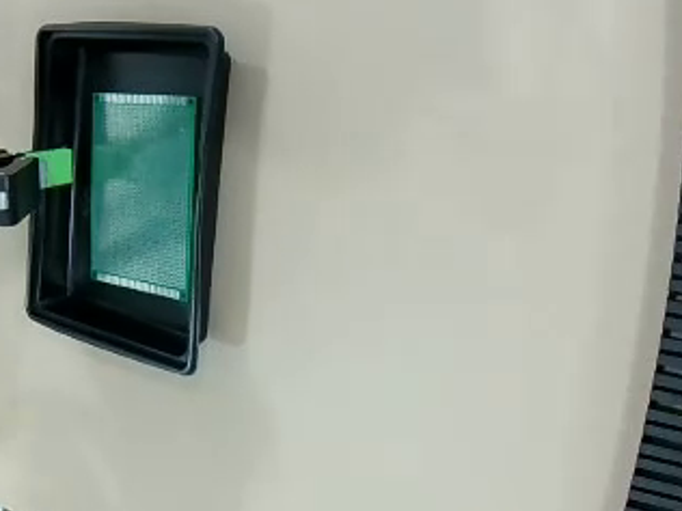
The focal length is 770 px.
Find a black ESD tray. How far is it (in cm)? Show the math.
Position in the image: (85, 61)
Endpoints: (120, 351), (135, 24)
Span in pixels = √((135 - 120)² + (351 - 24)²) = 327 px
Actual span ≈ 18.9 cm
Depth = focal length · actual span / span in pixels = 770 · 18.9 / 327 = 44.5 cm
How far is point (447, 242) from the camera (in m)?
0.356
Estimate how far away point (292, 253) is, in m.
0.406
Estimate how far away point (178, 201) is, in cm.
44.0
